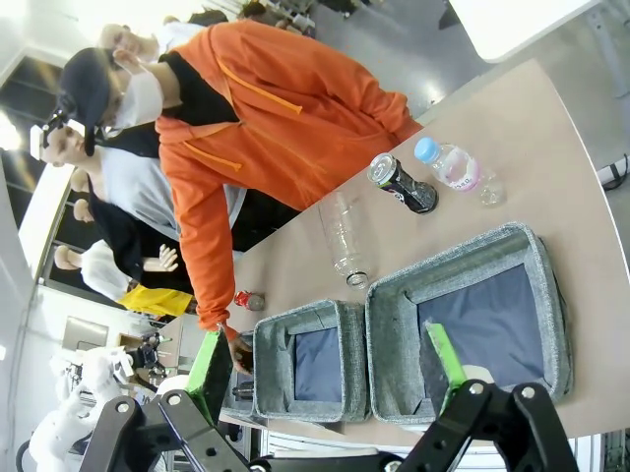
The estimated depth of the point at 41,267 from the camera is 4205mm.
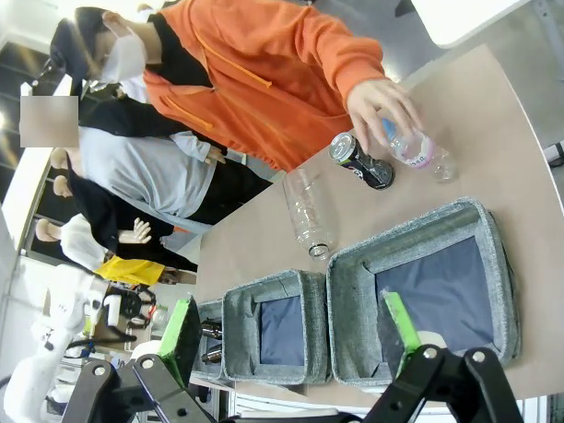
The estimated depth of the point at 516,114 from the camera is 429mm.
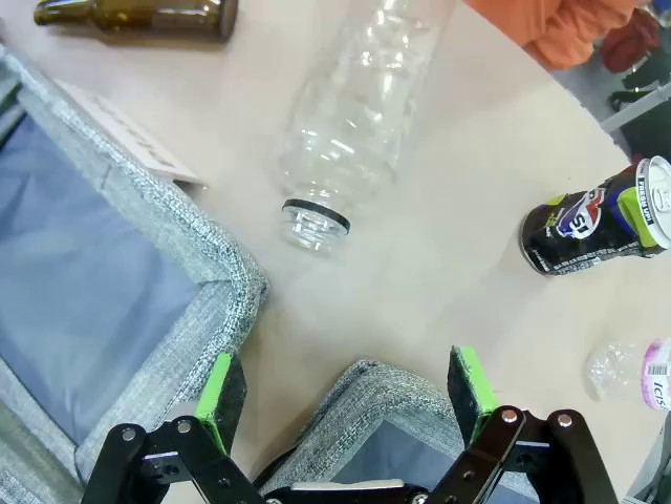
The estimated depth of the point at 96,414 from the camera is 217mm.
